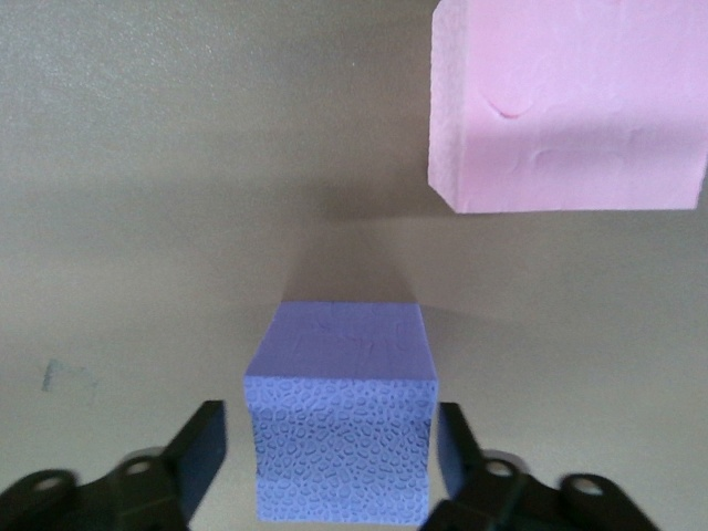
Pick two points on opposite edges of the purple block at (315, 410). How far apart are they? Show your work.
True size ≈ 5.7 cm
Opposite edges: (249, 409), (431, 414)
Size in pixels = √((431 - 249)² + (414 - 409)²) = 182 px
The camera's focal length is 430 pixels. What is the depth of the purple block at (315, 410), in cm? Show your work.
Distance = focal length × true size / size in pixels = 430 × 5.7 / 182 = 13.5 cm
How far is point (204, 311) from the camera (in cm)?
18.7
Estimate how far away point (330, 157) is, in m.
0.164
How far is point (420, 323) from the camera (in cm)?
16.8
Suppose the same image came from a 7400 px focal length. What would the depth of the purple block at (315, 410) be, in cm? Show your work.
Distance = focal length × true size / size in pixels = 7400 × 5.7 / 182 = 231.8 cm
